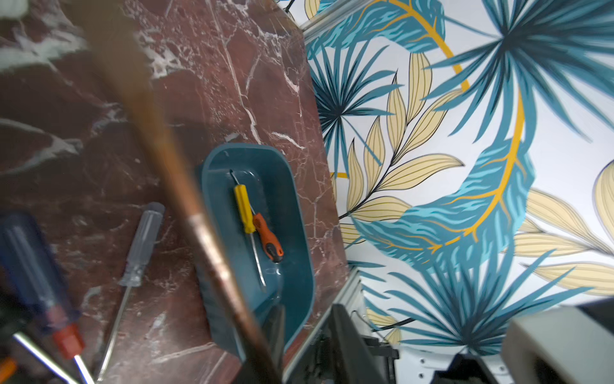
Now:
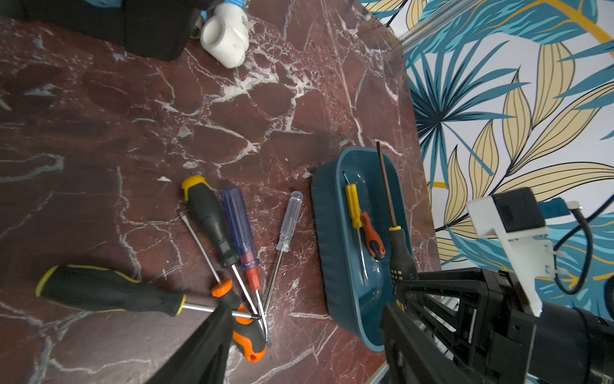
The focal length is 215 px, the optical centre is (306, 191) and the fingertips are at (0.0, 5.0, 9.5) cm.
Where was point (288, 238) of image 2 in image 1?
[140, 267]
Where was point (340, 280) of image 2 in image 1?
[219, 304]
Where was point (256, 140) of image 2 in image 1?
[74, 136]
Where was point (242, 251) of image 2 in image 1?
[39, 307]
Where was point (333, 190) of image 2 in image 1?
[200, 198]
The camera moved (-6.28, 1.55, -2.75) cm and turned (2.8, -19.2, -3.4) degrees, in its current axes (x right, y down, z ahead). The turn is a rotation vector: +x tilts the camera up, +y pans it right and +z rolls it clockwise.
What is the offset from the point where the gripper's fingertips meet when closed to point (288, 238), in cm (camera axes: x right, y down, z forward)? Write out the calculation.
In image 1: (140, 267)
Lens distortion: small
Corrected for the turn = (140, 267) rotated by (-2.8, 19.2, 3.4) degrees = (229, 258)
Parallax in x = 229 − 288 = -59 px
Pixels from centre = 229 − 306 = -77 px
Depth = (focal length × move right − pixels from centre × move ahead) / parallax = (215 × (-6.28) − (-77) × (-2.75)) / (-59) = (-1350.2 − 211.75) / (-59) = -1561.95 / (-59) = 26.5 cm
Right of the camera ≈ -2.1 cm
Down from the camera ≈ 5.4 cm
From the fingertips = (right, down, depth) − fingertips = (-2.1, 5.4, 26.5) − (0.0, 5.0, 9.5) = (-2.1, 0.4, 17.0) cm
Between the fingers? no
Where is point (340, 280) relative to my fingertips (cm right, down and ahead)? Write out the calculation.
In image 1: (219, 304)
Lens distortion: small
Corrected for the turn = (219, 304) rotated by (-2.8, 19.2, 3.4) degrees = (288, 305)
Parallax in x = 288 − 340 = -52 px
Pixels from centre = 288 − 306 = -18 px
Depth = (focal length × move right − pixels from centre × move ahead) / parallax = (215 × (-6.28) − (-18) × (-2.75)) / (-52) = (-1350.2 − 49.5) / (-52) = -1399.7 / (-52) = 26.9 cm
Right of the camera ≈ 4.3 cm
Down from the camera ≈ 10.4 cm
From the fingertips = (right, down, depth) − fingertips = (4.3, 10.4, 26.9) − (0.0, 5.0, 9.5) = (4.3, 5.4, 17.4) cm
Between the fingers? no
